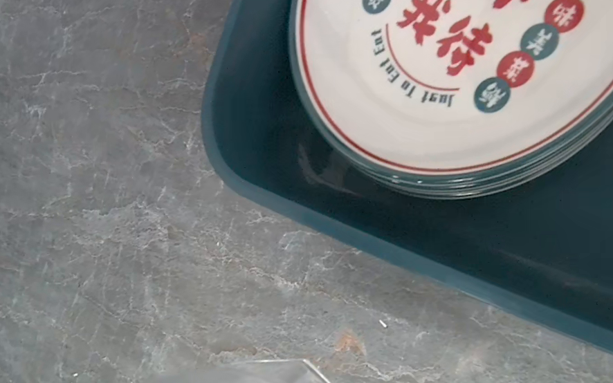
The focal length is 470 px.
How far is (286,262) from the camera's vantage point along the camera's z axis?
1.031 ft

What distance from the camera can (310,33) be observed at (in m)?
0.296

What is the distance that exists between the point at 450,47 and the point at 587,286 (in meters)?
0.141

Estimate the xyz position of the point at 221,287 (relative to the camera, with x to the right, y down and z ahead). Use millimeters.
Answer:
(-59, 65, 335)

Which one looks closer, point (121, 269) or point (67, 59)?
point (121, 269)

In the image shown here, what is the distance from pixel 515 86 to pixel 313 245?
5.89 inches

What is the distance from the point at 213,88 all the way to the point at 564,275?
21.2 centimetres

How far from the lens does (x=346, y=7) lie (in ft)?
0.980

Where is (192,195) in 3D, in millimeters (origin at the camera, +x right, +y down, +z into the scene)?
(-83, 6, 367)

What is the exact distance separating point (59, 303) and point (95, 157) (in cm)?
11.9

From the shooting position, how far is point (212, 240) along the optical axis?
1.143 feet

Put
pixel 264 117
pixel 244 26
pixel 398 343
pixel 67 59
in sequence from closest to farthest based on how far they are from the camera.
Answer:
1. pixel 398 343
2. pixel 244 26
3. pixel 264 117
4. pixel 67 59

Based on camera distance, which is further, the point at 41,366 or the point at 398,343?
the point at 41,366

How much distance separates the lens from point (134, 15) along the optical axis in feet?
1.448

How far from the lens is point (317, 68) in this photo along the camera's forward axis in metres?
0.288

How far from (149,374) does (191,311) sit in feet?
0.186

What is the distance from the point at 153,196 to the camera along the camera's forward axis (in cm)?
38.6

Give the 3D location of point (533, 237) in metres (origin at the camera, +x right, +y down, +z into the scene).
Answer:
(0.123, 0.023, 0.238)

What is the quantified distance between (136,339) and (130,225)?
0.277ft

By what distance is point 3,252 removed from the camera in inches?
18.07

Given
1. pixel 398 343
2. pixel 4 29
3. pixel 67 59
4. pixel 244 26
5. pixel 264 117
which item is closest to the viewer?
pixel 398 343

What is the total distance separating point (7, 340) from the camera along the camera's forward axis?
43.2 centimetres

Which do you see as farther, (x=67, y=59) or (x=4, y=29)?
(x=4, y=29)
